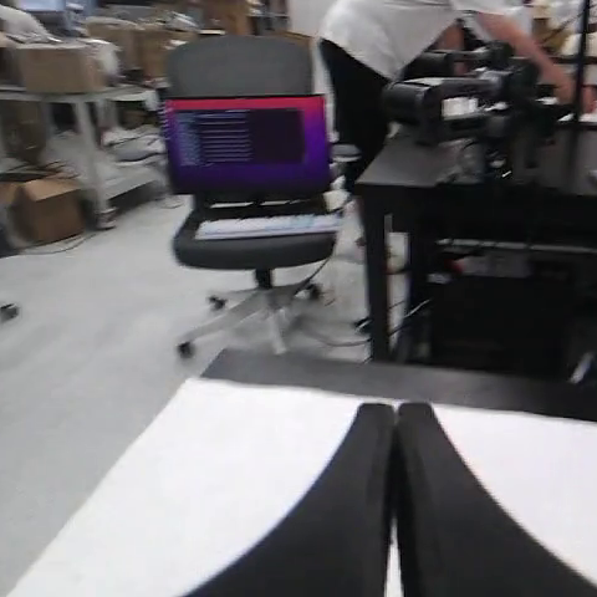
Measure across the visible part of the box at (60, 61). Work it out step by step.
Actual size ≈ 19.9 cm
Endpoints: (60, 44), (60, 92)
Size in pixels = 92 − 44 = 48 px
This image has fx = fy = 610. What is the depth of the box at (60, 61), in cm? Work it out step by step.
Depth = focal length × actual size ÷ size in pixels = 610 × 19.9 ÷ 48 = 252.9 cm
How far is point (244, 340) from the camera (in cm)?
193.3
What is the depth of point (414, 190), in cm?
104.8
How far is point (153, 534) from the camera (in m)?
0.423
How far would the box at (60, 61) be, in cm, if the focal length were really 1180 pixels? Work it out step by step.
Depth = focal length × actual size ÷ size in pixels = 1180 × 19.9 ÷ 48 = 489.2 cm
